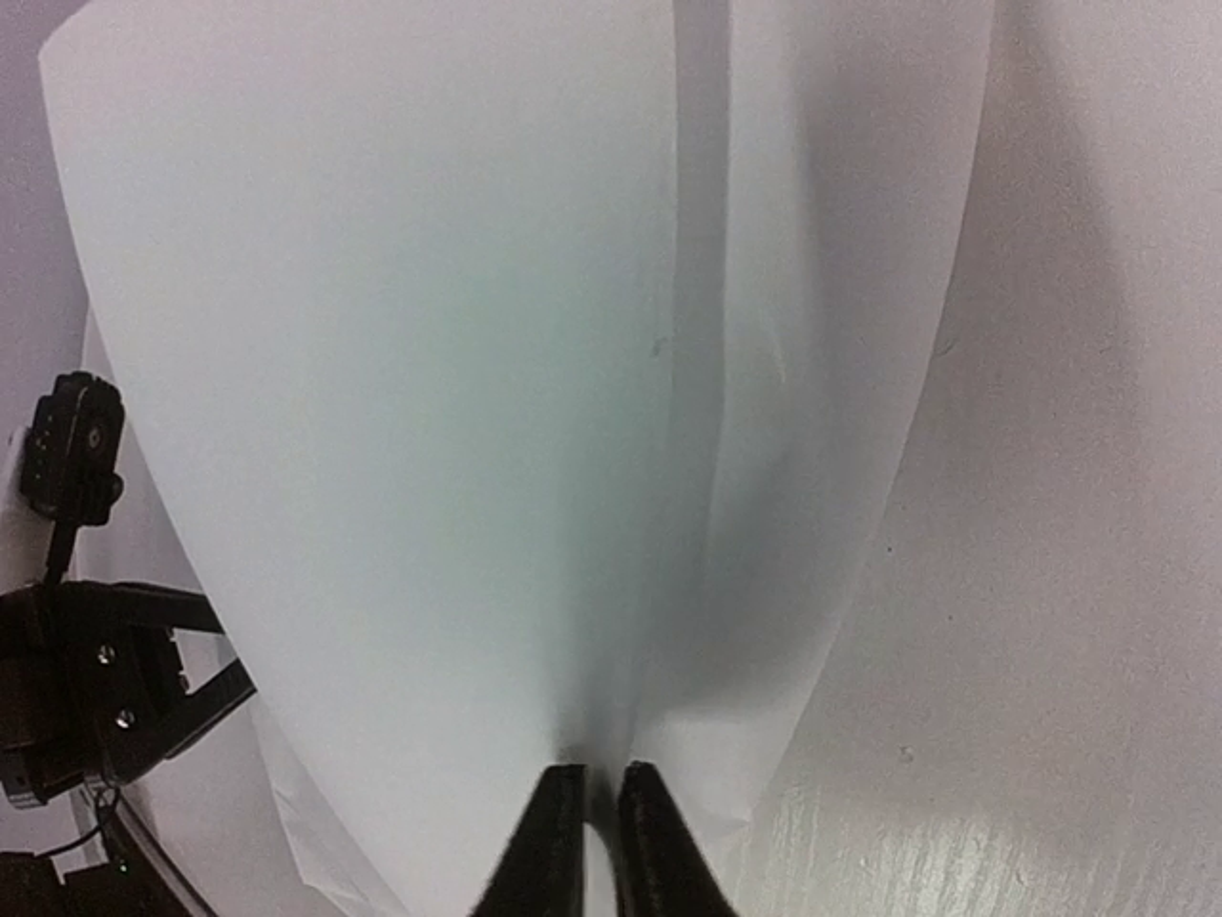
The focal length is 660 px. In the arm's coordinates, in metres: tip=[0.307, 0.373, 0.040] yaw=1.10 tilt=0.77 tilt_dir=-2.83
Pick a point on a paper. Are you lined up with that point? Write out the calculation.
Paper: pixel (520, 319)
Where the gripper would land, going straight down: (723, 714)
Offset right in the image: about -0.045 m
Offset up in the image: about 0.086 m
Image right, in the arm's axes = (cos(yaw), sin(yaw)) = (cos(1.10), sin(1.10)) = (0.454, 0.891)
Image up, in the arm's axes = (-sin(yaw), cos(yaw)) = (-0.891, 0.454)
Move = offset right * image right + offset up * image up = -0.045 * (0.454, 0.891) + 0.086 * (-0.891, 0.454) = (-0.097, -0.001) m
New position = tip + move = (0.307, 0.373) + (-0.097, -0.001) = (0.210, 0.372) m
Length of the move = sqrt((-0.097)^2 + (-0.001)^2) = 0.097 m
Lined up (within 0.02 m)? 0.097 >= 0.02, so no
